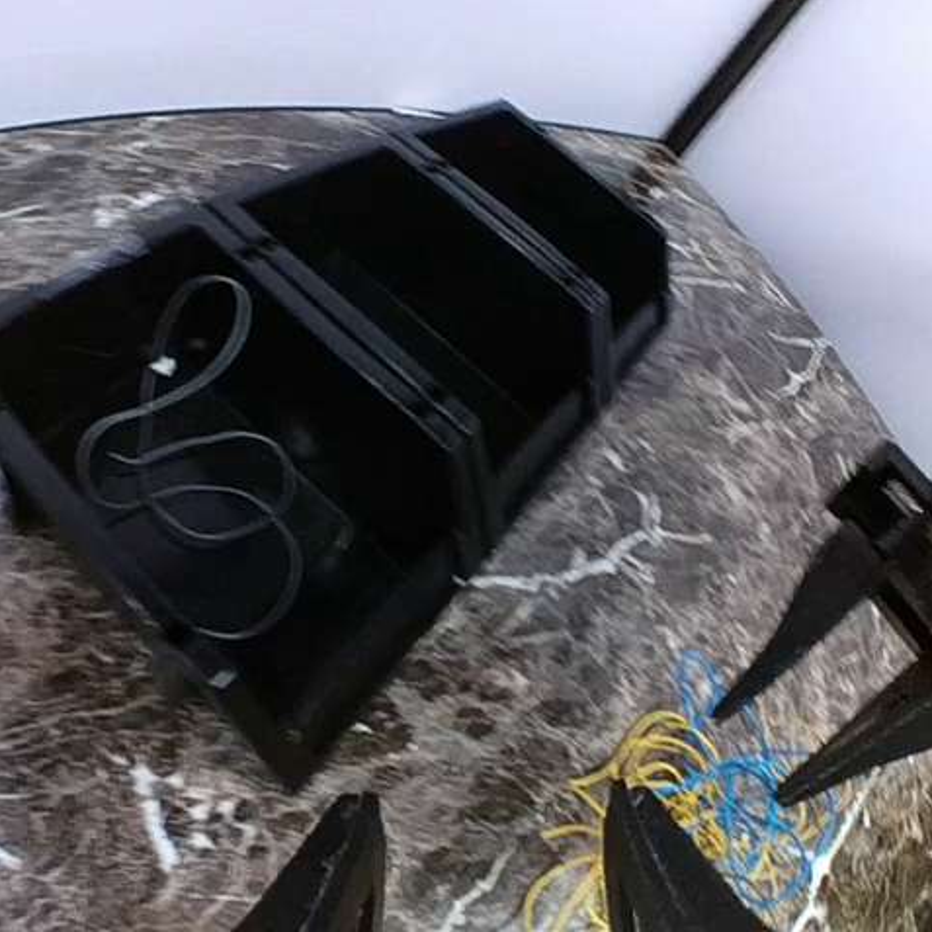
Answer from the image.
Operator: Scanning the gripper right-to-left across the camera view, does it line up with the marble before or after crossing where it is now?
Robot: after
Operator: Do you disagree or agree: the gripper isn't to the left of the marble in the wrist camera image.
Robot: agree
